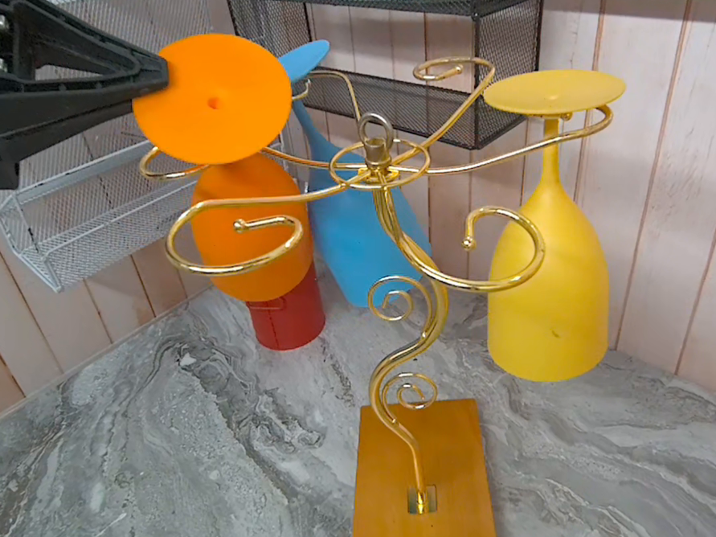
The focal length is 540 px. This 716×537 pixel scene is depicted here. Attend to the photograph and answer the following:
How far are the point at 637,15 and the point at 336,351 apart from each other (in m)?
0.462

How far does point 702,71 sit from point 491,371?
1.142 feet

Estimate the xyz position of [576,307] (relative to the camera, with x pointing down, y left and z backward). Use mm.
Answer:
(23, -136, -321)

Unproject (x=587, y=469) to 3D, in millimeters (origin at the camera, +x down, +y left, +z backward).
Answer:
(177, -217, -487)

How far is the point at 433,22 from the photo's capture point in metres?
0.623

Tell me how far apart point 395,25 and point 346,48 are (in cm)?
9.4

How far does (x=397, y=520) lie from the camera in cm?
45.5

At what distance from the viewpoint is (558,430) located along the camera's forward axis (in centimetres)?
52.6

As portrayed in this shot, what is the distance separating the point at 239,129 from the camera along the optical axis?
266 mm

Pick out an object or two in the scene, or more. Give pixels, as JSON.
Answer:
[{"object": "gold wire wine glass rack", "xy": [376, 134]}]

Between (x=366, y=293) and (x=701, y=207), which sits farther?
(x=701, y=207)

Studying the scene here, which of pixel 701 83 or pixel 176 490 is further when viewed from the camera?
pixel 176 490

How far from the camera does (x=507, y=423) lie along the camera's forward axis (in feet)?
1.780

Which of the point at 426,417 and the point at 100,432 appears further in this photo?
the point at 100,432

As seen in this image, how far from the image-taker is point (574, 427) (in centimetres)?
52.5

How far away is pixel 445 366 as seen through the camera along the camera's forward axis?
62.1 cm

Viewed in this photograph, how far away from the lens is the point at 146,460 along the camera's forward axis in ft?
1.882

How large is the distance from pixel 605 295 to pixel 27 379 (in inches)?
28.28
